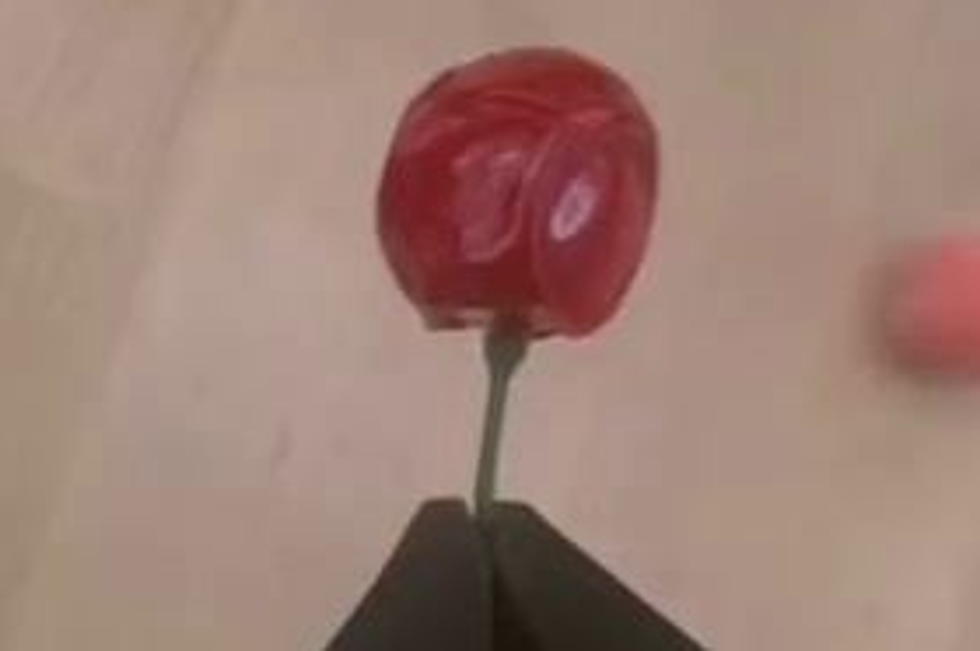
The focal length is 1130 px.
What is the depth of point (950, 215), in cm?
25.1
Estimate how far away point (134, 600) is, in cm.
20.8
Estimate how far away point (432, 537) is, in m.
0.094
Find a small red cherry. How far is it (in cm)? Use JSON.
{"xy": [519, 194], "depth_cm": 9.1}
